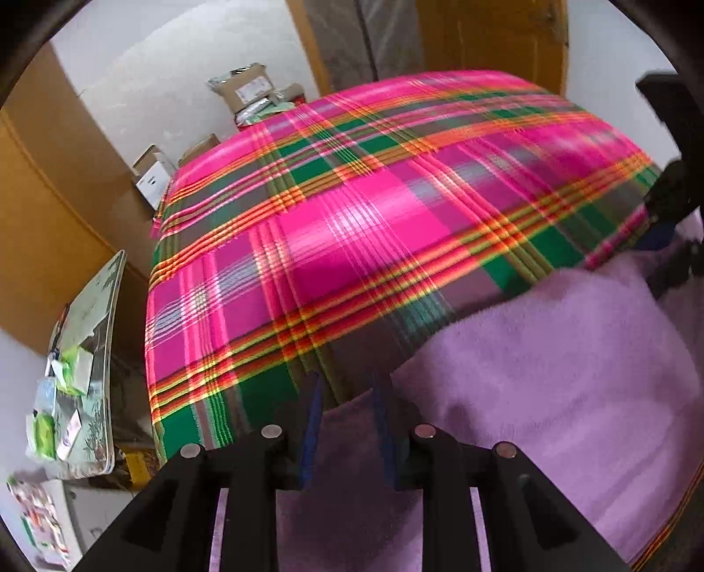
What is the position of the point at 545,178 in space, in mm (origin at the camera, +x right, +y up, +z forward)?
(185, 122, 182)

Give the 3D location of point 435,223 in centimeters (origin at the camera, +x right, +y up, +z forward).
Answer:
(6.2, 6.1, 18.0)

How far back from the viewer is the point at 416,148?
23.0 cm

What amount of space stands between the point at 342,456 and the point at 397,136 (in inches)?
11.73

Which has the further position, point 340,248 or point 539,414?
point 340,248

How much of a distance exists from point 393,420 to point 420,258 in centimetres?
11.5

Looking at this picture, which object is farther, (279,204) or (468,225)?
(279,204)

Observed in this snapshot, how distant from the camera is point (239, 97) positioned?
0.76m

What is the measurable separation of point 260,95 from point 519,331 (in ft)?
3.84

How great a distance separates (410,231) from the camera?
0.18 meters

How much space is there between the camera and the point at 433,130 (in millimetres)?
245

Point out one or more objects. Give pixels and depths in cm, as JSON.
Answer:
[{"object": "soft lilac fleece garment", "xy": [550, 374], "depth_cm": 10.4}]

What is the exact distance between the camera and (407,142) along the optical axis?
0.24m

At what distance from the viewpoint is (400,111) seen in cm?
28.3

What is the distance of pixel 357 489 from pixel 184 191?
392 millimetres

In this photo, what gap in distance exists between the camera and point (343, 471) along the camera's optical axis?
0.11 metres

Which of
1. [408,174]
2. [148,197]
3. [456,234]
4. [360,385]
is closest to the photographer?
[360,385]

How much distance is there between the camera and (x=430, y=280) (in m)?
0.16
